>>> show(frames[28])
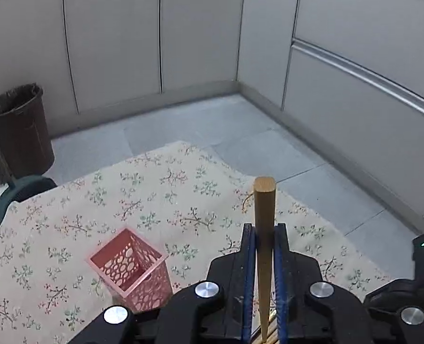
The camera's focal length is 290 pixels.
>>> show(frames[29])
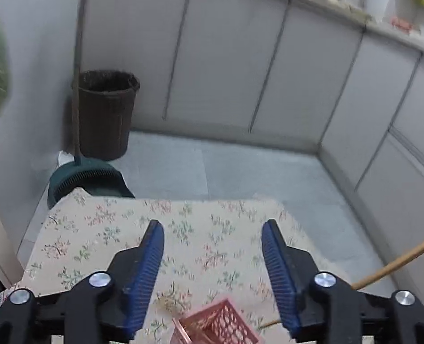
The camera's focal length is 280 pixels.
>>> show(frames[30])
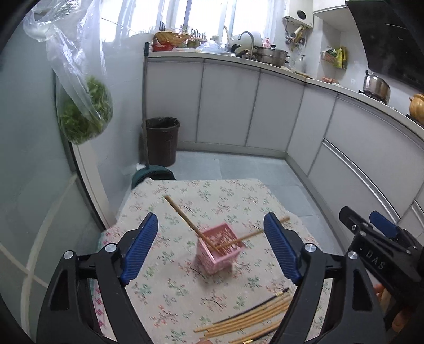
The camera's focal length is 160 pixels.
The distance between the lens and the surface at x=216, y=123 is 1194 millimeters.
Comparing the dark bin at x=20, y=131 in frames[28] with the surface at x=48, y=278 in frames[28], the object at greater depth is the dark bin at x=20, y=131 in frames[28].
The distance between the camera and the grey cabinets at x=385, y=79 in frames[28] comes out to 698 millimeters.
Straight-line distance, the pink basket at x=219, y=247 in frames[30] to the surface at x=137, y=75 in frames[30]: 1014 millimeters.
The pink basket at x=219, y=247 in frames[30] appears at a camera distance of 328 millimeters.
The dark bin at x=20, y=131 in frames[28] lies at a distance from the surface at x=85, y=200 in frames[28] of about 576 millimeters.
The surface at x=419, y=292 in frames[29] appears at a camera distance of 664 millimeters.
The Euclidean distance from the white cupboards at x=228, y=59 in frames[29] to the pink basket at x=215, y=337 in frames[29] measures 1015 millimeters.
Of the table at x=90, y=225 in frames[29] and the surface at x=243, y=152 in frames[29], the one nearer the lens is the table at x=90, y=225 in frames[29].
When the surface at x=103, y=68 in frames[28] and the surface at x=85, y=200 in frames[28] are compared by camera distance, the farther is the surface at x=103, y=68 in frames[28].
